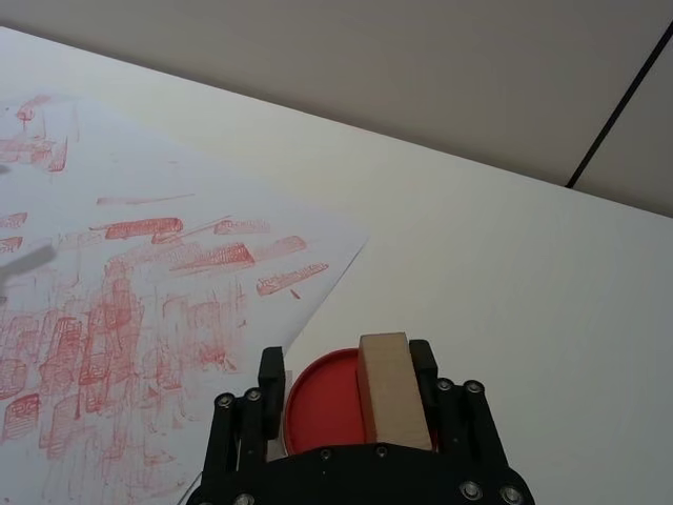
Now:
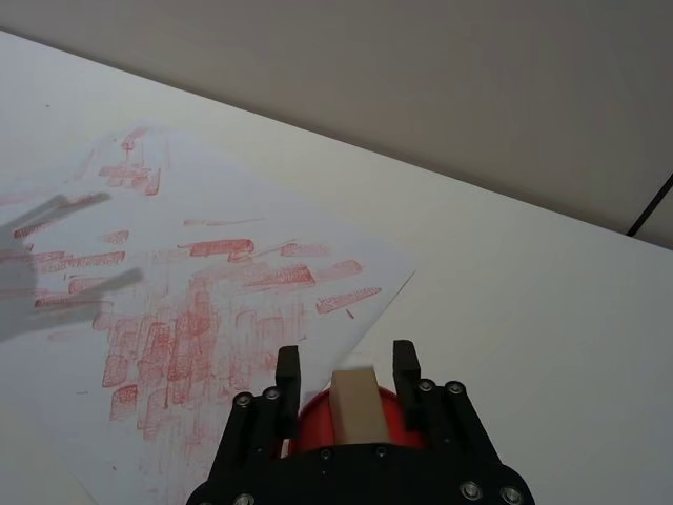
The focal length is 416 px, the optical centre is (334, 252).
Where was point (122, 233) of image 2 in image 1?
[19, 215]
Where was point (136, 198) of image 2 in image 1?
[36, 174]
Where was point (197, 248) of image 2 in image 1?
[113, 230]
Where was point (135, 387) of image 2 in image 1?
[36, 397]
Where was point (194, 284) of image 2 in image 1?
[110, 271]
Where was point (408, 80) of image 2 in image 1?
[348, 39]
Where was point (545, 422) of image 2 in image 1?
[507, 395]
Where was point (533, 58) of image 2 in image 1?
[479, 12]
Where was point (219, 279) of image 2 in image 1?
[141, 263]
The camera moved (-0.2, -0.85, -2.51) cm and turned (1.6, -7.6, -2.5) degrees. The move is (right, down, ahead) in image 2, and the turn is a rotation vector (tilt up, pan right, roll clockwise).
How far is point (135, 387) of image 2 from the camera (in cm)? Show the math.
Match in image 1: (36, 397)
Lens distortion: small
Corrected for the turn = (36, 397) rotated by (-1.6, 7.6, 2.5) degrees = (105, 387)
Parallax in x = 105 − 135 = -30 px
Pixels from centre = 105 − 334 = -229 px
Depth = (focal length × move right − pixels from centre × move ahead) / parallax = (416 × (-0.2) − (-229) × (-2.51)) / (-30) = (-83.2 − 574.79) / (-30) = -657.99 / (-30) = 21.9 cm
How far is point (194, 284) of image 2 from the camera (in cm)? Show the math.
Match in image 1: (110, 271)
Lens distortion: small
Corrected for the turn = (110, 271) rotated by (-1.6, 7.6, 2.5) degrees = (176, 273)
Parallax in x = 176 − 194 = -18 px
Pixels from centre = 176 − 334 = -158 px
Depth = (focal length × move right − pixels from centre × move ahead) / parallax = (416 × (-0.2) − (-158) × (-2.51)) / (-18) = (-83.2 − 396.58) / (-18) = -479.78 / (-18) = 26.7 cm
